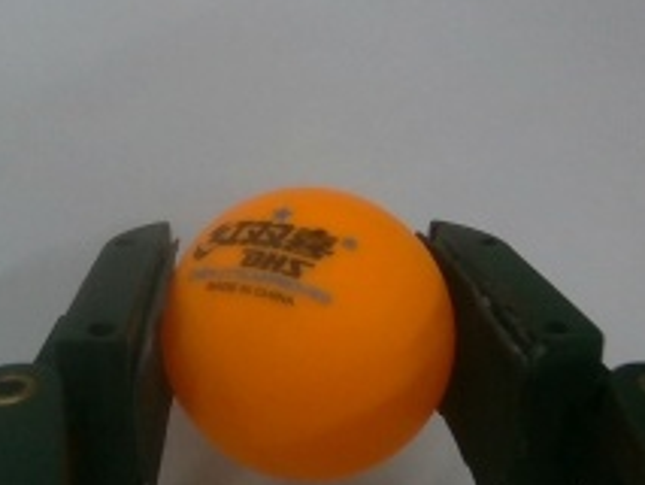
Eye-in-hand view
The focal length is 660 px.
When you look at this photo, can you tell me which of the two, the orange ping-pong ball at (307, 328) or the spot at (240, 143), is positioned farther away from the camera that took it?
the spot at (240, 143)
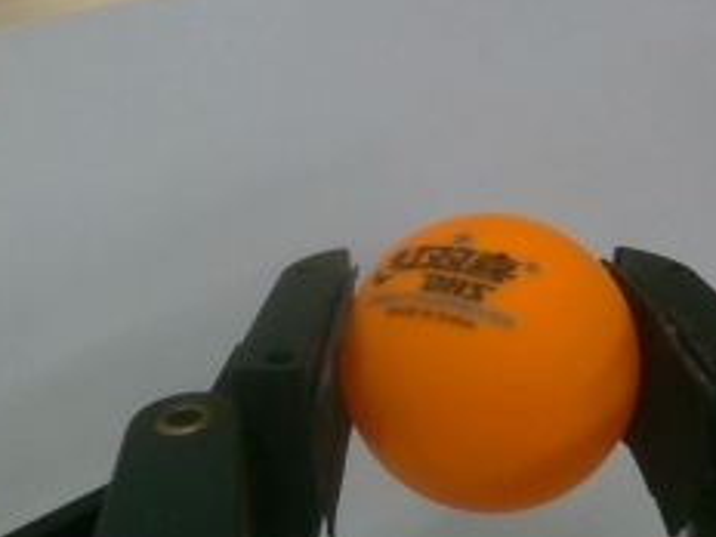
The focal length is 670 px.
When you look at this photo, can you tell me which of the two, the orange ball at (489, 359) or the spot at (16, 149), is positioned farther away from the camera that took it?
the spot at (16, 149)
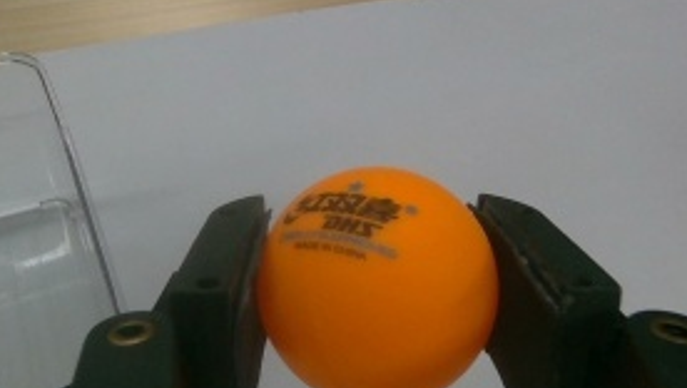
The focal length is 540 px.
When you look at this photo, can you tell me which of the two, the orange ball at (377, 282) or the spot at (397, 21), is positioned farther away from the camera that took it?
the spot at (397, 21)
